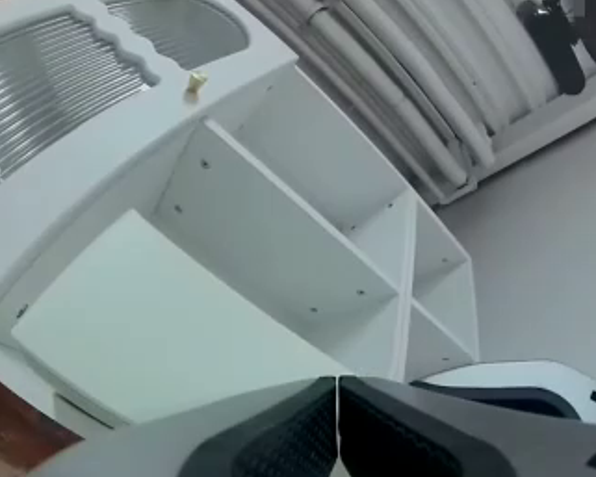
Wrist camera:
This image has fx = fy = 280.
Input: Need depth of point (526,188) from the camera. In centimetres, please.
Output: 110.9 cm or so.
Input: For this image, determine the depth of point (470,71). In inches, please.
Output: It's about 45.3 in away.
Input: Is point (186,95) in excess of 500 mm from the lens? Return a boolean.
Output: False
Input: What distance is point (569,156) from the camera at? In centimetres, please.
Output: Around 97.6 cm.
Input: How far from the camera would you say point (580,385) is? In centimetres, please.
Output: I'd estimate 9.0 cm.
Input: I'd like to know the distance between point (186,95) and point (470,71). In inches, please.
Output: Approximately 58.3 in.
